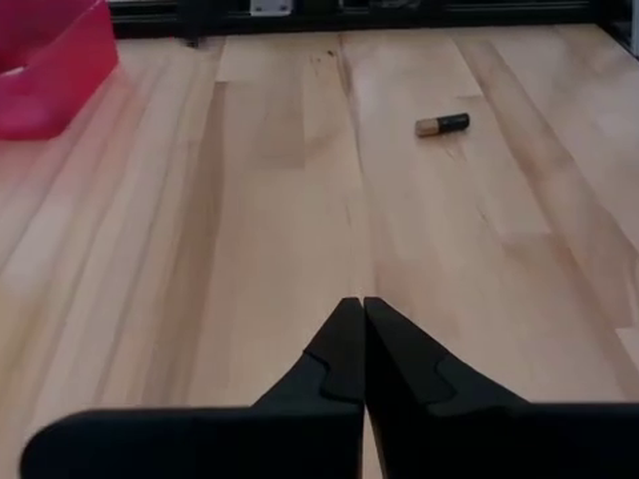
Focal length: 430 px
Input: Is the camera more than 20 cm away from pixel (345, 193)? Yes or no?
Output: Yes
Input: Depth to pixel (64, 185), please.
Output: Roughly 35.6 cm from the viewpoint.
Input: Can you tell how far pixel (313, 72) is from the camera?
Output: The depth is 47.2 cm.
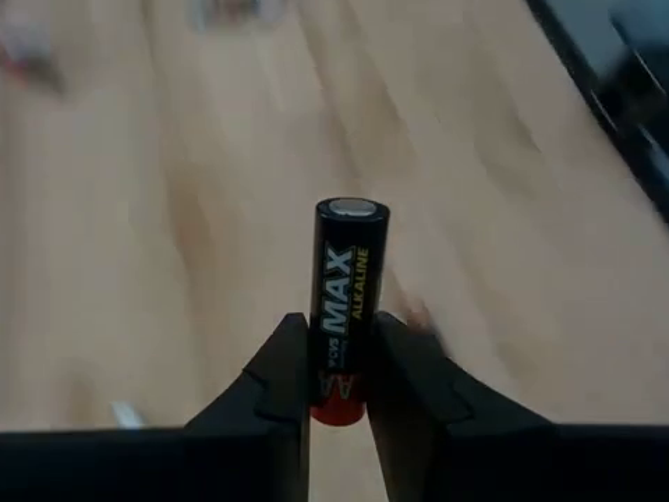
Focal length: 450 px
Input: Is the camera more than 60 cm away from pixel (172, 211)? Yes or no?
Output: No
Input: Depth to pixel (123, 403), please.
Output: Roughly 26.5 cm from the viewpoint.
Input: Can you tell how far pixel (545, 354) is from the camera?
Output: The depth is 29.1 cm.
